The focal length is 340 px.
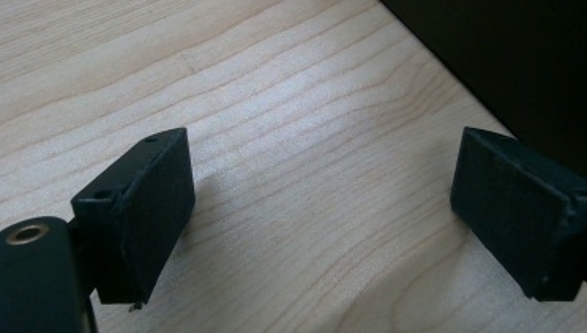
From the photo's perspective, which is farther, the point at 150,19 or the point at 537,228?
the point at 150,19

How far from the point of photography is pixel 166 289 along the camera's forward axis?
0.096 metres

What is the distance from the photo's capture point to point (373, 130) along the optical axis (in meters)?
0.115

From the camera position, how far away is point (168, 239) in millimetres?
79

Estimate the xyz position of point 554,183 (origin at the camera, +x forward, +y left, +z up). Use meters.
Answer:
(0.062, -0.048, -0.003)

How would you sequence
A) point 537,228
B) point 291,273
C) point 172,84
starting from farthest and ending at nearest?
point 172,84 > point 291,273 > point 537,228

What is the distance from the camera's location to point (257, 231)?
102mm

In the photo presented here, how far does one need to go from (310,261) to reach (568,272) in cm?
5.9

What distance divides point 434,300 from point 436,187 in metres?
0.034

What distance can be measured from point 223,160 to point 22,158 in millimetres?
64

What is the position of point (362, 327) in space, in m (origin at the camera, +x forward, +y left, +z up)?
(0.092, -0.018, -0.043)

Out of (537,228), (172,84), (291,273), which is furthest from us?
(172,84)

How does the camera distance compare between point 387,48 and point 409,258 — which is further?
point 387,48

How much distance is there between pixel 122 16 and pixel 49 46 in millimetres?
28

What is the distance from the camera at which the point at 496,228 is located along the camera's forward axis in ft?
0.248

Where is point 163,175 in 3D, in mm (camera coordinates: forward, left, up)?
(76, 29, -2)

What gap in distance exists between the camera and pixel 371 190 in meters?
0.107

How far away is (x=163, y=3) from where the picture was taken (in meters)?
0.136

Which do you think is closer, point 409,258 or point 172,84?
point 409,258

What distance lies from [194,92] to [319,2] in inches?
2.49

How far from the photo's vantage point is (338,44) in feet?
0.422

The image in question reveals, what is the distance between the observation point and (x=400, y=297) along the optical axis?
0.311 ft

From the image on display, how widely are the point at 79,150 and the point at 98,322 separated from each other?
0.054 meters
